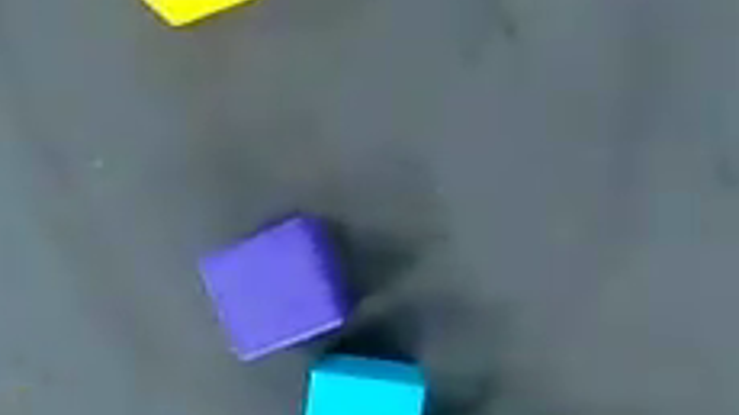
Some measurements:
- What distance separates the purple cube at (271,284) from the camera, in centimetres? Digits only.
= 17.5
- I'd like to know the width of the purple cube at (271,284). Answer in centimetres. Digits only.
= 3.4
